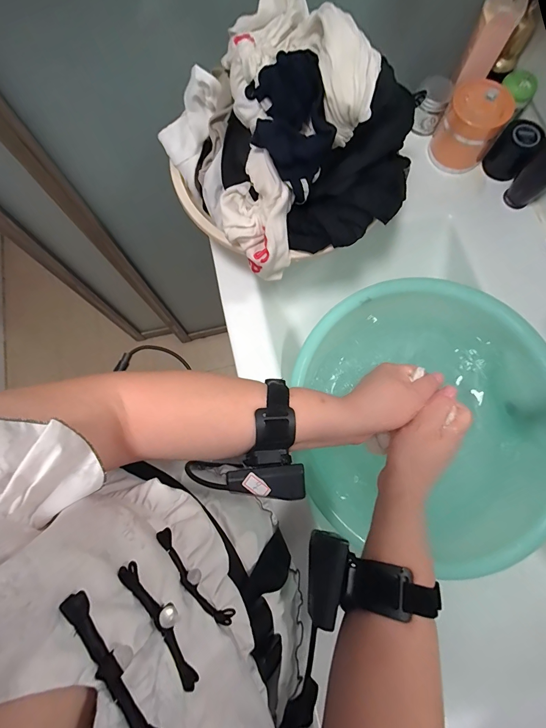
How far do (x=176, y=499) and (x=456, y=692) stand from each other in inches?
17.15

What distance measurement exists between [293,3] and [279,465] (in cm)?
46.8

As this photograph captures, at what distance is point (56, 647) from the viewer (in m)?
0.149

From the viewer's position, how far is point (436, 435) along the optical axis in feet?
1.031

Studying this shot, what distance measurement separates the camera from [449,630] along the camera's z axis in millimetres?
489

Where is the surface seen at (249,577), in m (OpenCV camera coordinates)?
(-0.020, 0.186, 0.296)

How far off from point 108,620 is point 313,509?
0.294 m

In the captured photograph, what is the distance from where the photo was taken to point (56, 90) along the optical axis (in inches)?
24.21

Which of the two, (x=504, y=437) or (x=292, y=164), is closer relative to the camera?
(x=292, y=164)

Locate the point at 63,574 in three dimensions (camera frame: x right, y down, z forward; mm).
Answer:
(-100, 101, 163)

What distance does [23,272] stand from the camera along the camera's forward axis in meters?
1.472

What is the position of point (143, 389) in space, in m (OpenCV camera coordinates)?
(-0.105, 0.021, 0.276)

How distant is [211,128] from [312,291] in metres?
0.269

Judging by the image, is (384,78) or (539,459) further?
(539,459)

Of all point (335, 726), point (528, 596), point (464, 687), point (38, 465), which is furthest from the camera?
point (528, 596)

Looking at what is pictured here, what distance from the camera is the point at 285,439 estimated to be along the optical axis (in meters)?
0.297

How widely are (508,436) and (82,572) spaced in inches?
20.77

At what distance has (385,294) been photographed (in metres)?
0.475

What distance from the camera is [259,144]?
338mm

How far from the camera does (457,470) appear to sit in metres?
0.519

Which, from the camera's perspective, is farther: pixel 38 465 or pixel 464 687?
pixel 464 687

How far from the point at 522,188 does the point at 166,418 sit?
586 millimetres

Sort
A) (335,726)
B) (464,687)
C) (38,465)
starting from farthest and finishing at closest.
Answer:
(464,687) → (335,726) → (38,465)
